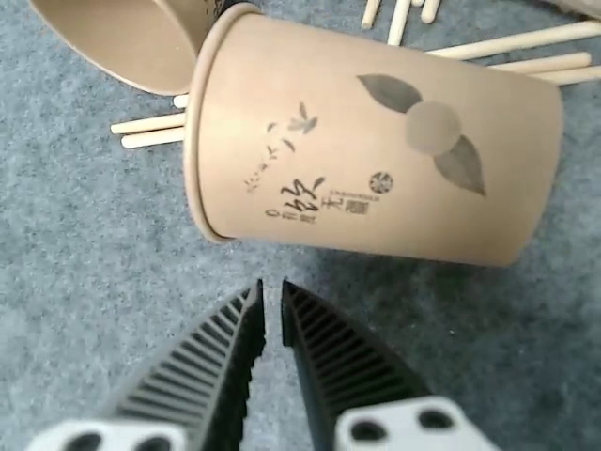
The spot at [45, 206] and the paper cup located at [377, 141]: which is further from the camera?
The spot at [45, 206] is the farther one.
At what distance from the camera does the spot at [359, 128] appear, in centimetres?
Looks like 9.1 centimetres.
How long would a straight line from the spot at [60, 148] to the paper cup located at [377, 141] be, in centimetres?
I'd say 16.3 centimetres.
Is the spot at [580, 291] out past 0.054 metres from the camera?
yes
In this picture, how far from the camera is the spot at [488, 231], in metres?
That's 0.095 metres.
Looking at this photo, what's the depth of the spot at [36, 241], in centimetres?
It's roughly 18.4 centimetres from the lens.
